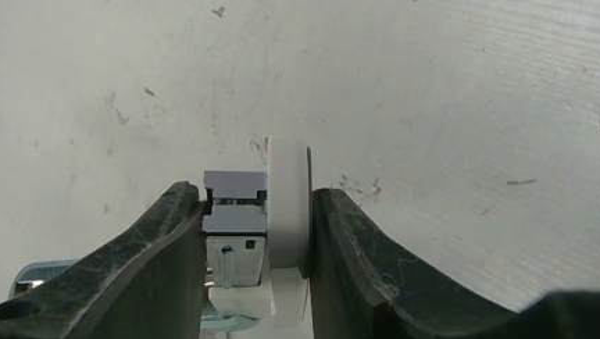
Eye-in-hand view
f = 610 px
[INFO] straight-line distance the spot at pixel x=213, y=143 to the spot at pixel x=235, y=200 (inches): 10.4
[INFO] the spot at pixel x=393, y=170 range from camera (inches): 12.0
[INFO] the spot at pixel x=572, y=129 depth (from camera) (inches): 9.7
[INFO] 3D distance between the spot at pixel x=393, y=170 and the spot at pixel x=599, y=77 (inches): 4.1
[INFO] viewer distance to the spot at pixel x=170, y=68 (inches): 16.6
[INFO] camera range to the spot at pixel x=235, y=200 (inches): 5.3
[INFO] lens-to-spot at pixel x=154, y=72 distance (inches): 17.1
